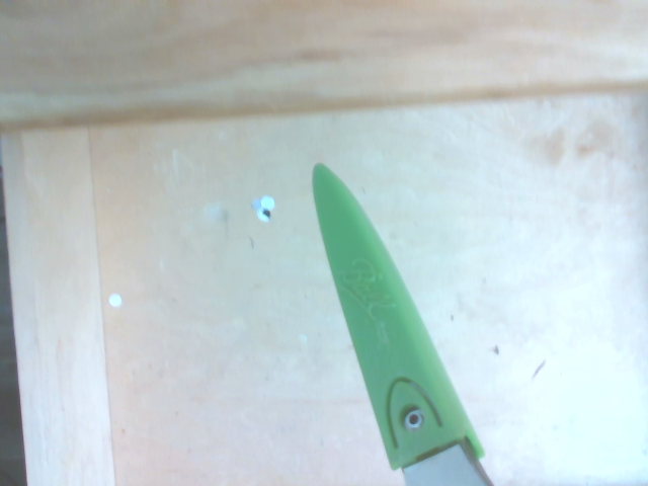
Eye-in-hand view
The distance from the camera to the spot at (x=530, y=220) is 16.1 in.
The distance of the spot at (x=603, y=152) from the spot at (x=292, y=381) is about 10.1 in.
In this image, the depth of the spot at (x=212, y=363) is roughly 16.4 in.
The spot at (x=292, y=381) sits 16.4 in from the camera.
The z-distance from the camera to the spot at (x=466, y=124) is 15.9 in.
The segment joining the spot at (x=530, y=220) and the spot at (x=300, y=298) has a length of 6.3 in.
